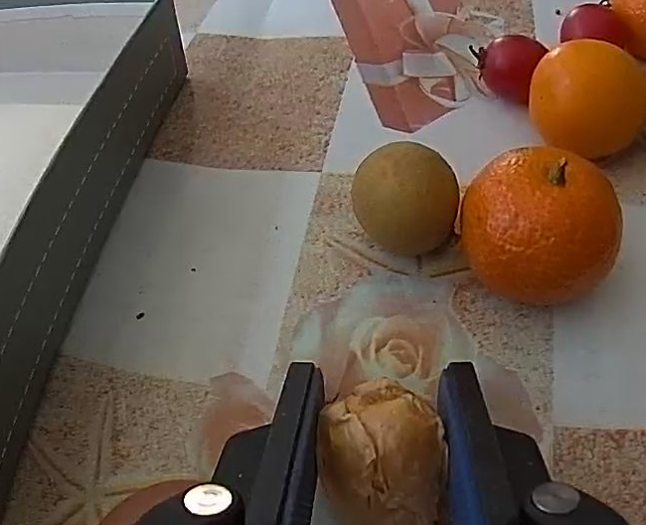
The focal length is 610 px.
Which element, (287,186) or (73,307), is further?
(287,186)

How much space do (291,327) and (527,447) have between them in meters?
0.064

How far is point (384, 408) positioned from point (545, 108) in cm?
9.4

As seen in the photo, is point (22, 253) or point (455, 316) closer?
point (22, 253)

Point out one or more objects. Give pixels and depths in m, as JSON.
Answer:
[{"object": "wrinkled tan fruit", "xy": [383, 471], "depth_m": 0.101}, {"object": "mandarin", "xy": [542, 224], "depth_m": 0.119}, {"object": "gray box", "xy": [92, 189], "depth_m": 0.146}, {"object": "brown round fruit", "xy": [404, 197], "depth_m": 0.135}]

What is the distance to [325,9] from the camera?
0.217 m

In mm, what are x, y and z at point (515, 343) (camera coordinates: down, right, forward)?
(19, 43, 133)

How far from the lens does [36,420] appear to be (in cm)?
13.0

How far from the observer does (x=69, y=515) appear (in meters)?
0.118

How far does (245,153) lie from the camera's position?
176 mm

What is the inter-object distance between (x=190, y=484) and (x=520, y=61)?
144 millimetres

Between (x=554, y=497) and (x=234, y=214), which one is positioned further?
(x=234, y=214)

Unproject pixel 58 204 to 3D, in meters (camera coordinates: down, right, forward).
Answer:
(-0.013, -0.061, 0.130)

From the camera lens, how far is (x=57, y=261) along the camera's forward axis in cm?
13.2

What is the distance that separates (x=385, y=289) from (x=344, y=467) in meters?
0.051

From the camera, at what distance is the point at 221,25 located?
8.55 inches

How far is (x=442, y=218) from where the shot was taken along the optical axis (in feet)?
0.447

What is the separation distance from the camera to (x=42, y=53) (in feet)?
0.655
